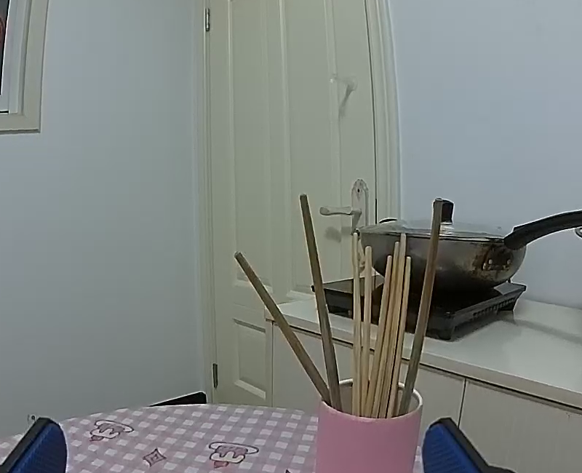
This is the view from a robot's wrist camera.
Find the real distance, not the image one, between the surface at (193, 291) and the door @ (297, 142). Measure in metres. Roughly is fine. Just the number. 0.82
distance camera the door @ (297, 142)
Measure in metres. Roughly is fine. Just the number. 1.43
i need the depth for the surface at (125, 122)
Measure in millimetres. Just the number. 1662
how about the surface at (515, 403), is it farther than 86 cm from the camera Nope
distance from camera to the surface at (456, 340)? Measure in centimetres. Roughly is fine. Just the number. 60
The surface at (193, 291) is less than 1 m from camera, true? Nope
